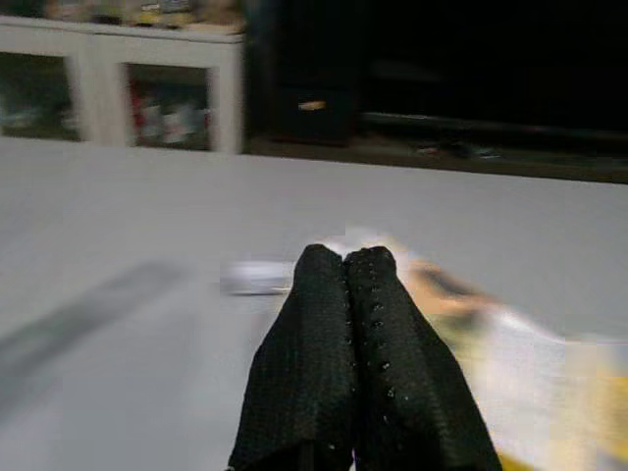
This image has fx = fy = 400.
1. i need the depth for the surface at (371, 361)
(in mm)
Approximately 63 mm.
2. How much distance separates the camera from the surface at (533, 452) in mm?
Approximately 180 mm.
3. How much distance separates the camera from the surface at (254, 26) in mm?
Approximately 1044 mm.
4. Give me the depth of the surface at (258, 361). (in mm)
Approximately 67 mm.
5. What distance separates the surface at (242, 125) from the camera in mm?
Approximately 1092 mm.
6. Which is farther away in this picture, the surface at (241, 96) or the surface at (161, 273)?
The surface at (241, 96).
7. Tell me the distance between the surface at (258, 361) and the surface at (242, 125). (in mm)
Approximately 1088 mm.
